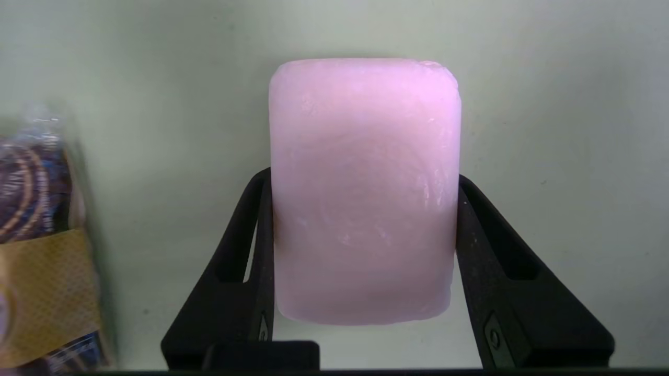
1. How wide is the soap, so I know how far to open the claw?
65 millimetres
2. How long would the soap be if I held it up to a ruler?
93 millimetres
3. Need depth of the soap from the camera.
111 millimetres
